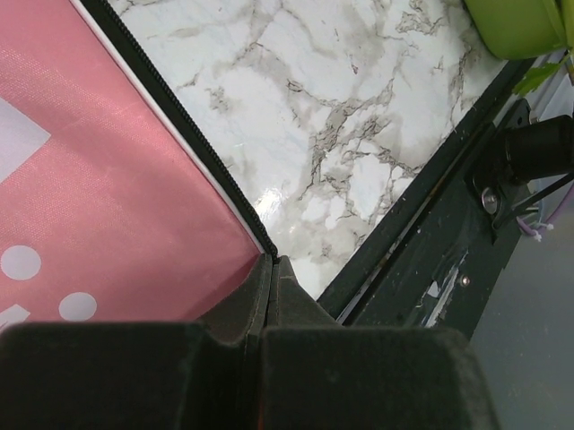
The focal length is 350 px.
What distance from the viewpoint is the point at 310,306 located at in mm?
92

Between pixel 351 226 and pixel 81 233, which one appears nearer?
pixel 81 233

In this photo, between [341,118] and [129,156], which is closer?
[129,156]

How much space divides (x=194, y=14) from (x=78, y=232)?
14.4cm

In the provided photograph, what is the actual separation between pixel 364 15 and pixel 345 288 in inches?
9.04

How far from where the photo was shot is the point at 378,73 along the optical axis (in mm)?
301

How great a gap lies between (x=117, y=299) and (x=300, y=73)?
189 millimetres

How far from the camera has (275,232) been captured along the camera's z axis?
0.739 ft

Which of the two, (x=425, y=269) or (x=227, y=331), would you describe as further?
(x=425, y=269)

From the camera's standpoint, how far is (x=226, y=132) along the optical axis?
0.695ft

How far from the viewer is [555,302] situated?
450 millimetres

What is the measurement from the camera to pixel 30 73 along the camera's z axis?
142mm

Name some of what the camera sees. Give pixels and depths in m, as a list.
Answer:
- black edging (179, 125): 0.157 m

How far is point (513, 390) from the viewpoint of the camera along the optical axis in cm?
36.8

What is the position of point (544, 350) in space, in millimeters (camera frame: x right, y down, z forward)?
(307, 158, 417)

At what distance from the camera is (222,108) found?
0.697ft

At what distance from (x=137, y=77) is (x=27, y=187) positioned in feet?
0.22

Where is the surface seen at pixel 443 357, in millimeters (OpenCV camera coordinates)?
(14, 13, 33)
